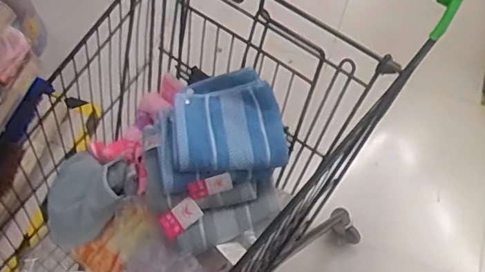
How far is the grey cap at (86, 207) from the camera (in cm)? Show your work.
Opposite edges: (82, 151), (82, 245)
Physical span ≈ 17.4 cm
Span in pixels = 245 − 151 = 94 px
Focal length ≈ 520 px
Distance = focal length × physical span / span in pixels = 520 × 17.4 / 94 = 96.3 cm
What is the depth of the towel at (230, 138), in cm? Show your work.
Opposite edges: (157, 146), (283, 125)
Physical span ≈ 21.6 cm
Span in pixels = √((283 − 157)² + (146 − 125)²) = 128 px
Distance = focal length × physical span / span in pixels = 520 × 21.6 / 128 = 87.8 cm
